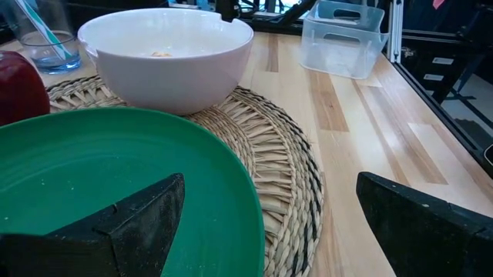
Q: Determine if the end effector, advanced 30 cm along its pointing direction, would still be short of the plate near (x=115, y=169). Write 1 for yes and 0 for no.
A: 0
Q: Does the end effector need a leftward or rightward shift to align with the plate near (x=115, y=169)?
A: left
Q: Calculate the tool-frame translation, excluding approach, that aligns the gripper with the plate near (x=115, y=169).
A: left: 13.2 cm; down: 4.6 cm
